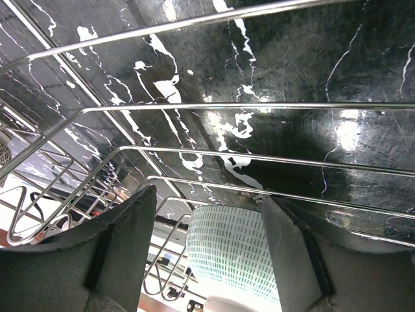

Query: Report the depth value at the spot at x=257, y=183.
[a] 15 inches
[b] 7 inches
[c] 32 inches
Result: b
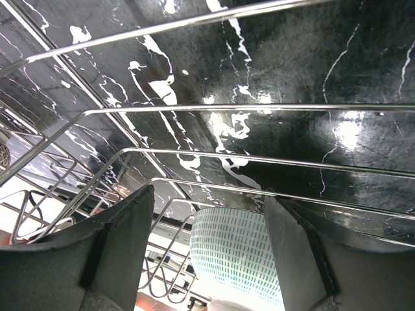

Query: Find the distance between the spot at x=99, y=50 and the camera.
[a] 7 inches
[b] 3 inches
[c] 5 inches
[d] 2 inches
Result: c
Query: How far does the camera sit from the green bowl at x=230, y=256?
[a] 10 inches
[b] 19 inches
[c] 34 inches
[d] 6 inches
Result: d
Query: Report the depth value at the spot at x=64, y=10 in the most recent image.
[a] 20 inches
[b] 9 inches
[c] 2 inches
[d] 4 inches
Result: d
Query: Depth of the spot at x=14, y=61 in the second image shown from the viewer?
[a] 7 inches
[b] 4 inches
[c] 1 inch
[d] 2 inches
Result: a
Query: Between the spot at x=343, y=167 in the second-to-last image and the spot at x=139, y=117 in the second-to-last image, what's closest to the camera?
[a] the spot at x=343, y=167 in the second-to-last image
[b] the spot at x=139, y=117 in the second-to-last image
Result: a
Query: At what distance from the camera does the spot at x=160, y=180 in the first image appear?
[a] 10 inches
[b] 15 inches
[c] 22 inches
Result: a
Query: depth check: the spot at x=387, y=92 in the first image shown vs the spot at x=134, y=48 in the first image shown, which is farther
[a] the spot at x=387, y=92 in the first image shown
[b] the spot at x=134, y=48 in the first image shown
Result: b
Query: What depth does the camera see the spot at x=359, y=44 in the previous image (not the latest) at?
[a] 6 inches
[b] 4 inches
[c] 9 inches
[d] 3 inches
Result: d
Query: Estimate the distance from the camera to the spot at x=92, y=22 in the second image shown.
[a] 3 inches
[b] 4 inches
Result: b
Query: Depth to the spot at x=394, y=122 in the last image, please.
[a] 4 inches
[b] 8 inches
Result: a
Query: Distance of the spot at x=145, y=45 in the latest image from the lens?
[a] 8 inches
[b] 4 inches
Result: b
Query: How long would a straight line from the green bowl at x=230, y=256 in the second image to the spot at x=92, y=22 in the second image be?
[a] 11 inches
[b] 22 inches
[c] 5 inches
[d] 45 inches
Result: c
